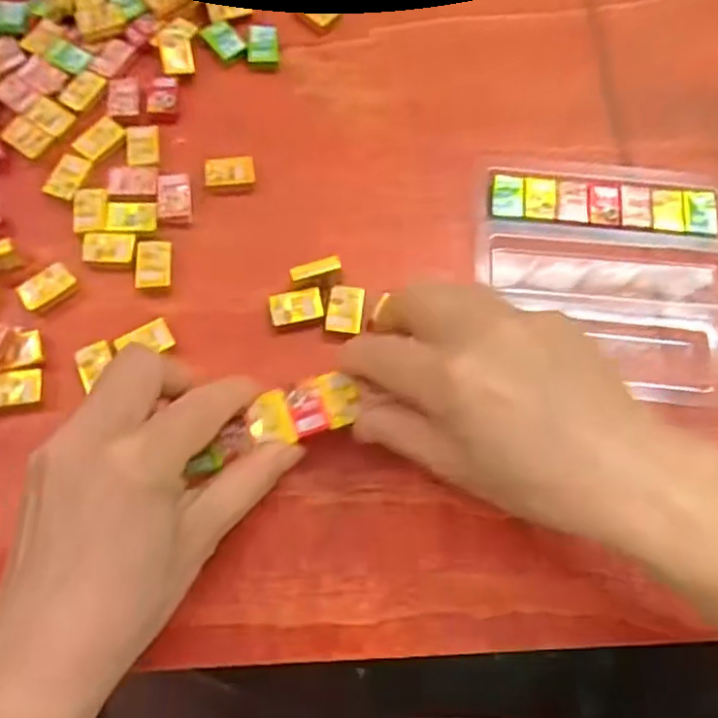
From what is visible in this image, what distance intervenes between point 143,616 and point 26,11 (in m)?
0.343

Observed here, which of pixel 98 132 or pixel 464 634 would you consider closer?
pixel 464 634

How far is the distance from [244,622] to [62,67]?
0.311 metres

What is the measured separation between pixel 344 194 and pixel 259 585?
0.205 m

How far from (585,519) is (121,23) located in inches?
14.07

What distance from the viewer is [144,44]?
37.3cm

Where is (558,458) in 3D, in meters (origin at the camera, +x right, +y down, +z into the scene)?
(0.066, 0.033, 0.217)

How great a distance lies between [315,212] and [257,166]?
4.2cm

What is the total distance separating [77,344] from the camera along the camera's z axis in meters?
0.319

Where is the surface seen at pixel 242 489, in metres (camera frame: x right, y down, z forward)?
(-0.046, 0.052, 0.258)

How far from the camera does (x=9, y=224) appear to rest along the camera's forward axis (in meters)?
0.342

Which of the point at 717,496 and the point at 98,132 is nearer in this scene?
the point at 717,496

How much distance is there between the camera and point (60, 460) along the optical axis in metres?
0.216

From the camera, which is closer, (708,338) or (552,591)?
(552,591)

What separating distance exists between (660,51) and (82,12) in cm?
33.5

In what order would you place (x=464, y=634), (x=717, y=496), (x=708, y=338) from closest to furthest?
1. (x=717, y=496)
2. (x=464, y=634)
3. (x=708, y=338)

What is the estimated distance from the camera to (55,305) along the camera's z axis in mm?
326

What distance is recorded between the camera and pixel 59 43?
0.369 m

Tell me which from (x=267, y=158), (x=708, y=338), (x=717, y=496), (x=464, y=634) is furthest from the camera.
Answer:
(x=267, y=158)

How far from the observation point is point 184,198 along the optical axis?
34.5 centimetres

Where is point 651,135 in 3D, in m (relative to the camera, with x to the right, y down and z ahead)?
(0.166, -0.127, 0.370)

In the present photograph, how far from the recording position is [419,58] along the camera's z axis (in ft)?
1.234

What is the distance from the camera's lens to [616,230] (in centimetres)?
34.4
